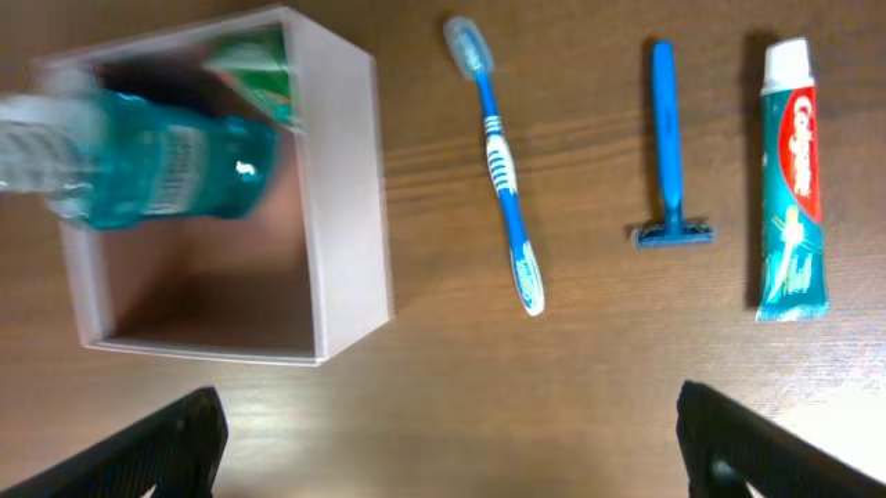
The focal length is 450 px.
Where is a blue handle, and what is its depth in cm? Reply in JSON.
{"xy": [662, 50], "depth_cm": 24.6}
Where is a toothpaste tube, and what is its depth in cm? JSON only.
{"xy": [795, 292], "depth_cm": 24.2}
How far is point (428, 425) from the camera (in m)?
0.34
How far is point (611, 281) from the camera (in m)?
0.28
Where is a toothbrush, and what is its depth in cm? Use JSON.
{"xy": [468, 49], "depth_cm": 27.0}
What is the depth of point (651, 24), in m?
0.26
